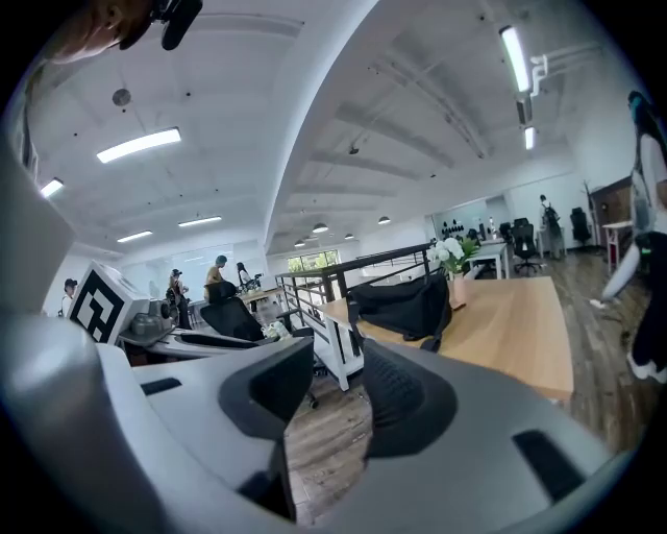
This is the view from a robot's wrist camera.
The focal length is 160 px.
Question: Is the surface at x=359, y=404 farther from the camera than the surface at x=384, y=126, or is it the other way around?
Options: the surface at x=359, y=404 | the surface at x=384, y=126
Answer: the surface at x=384, y=126

Question: Say which is nearer to the lens: the surface at x=233, y=172 or the surface at x=258, y=231.
Options: the surface at x=258, y=231 | the surface at x=233, y=172
Answer: the surface at x=233, y=172

Question: What's the range from the camera to the surface at x=245, y=298?
Options: 239 centimeters | 116 centimeters | 167 centimeters
Answer: 239 centimeters

Question: Which would the camera see as farther away: the surface at x=249, y=125 or the surface at x=395, y=122?
Options: the surface at x=395, y=122 | the surface at x=249, y=125
Answer: the surface at x=395, y=122

Question: Measure the surface at x=359, y=404 to the surface at x=233, y=172, straight line.
Options: 470 centimeters | 241 centimeters
Answer: 470 centimeters

